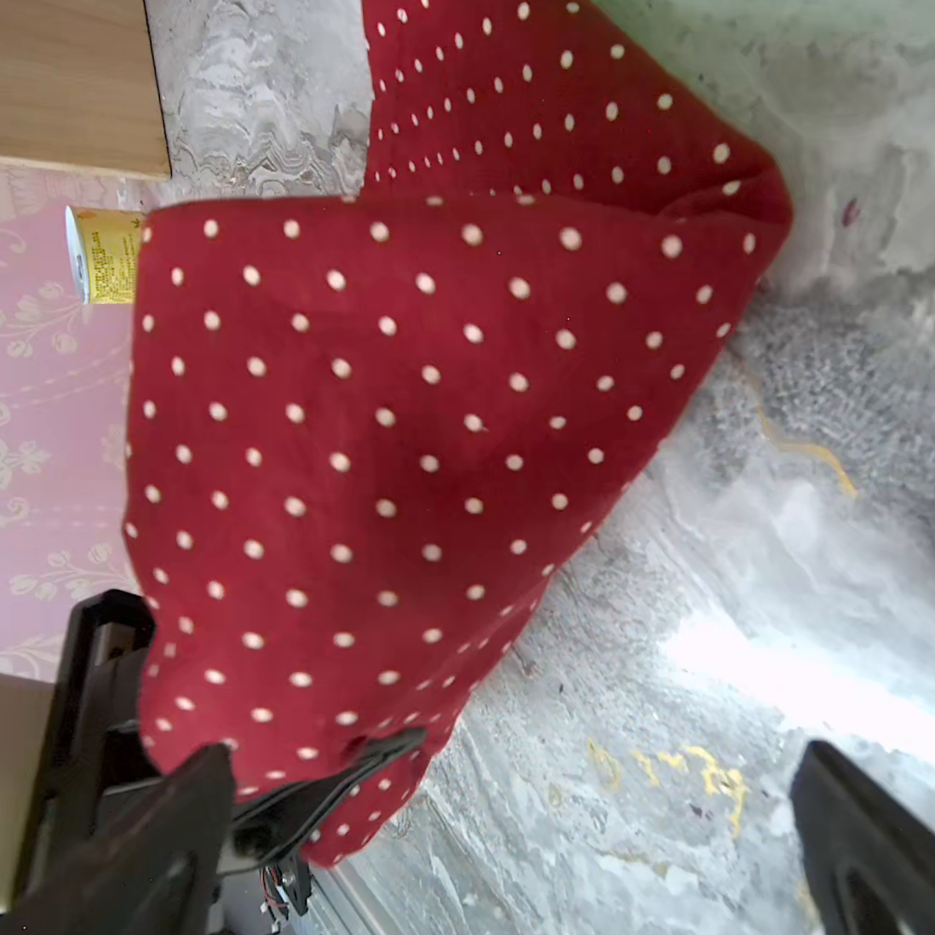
In order to align with the dotted cloth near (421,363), should the arm translate left or right?
Answer: left
how far is the dotted cloth in front of gripper along the direction its pointing
A rough figure will do.
Answer: approximately 0.04 m
Camera frame question: should the TCP go up or down to point at the dotted cloth?
Answer: up
